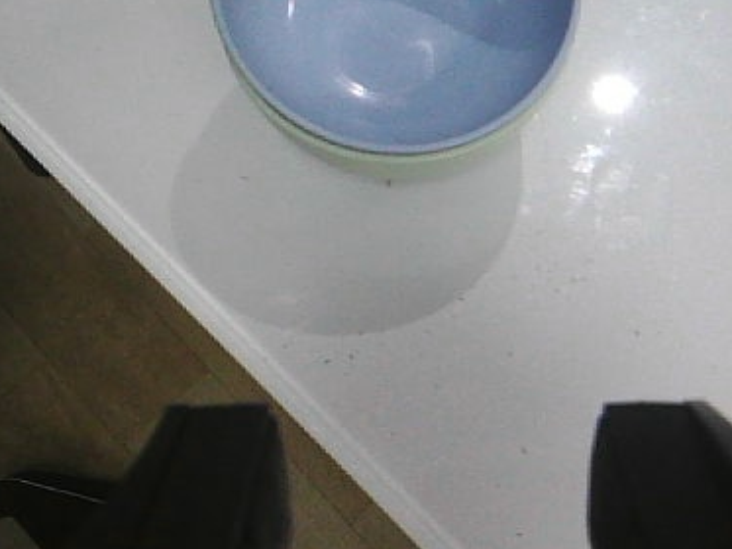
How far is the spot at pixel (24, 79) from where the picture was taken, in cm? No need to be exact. 42
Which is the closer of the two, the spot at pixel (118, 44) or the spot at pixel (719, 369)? spot at pixel (719, 369)
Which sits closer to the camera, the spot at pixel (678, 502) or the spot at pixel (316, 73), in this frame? spot at pixel (678, 502)
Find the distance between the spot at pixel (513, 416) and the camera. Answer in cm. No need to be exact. 36
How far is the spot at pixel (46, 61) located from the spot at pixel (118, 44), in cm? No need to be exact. 3
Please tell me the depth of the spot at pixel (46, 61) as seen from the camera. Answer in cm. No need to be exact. 42
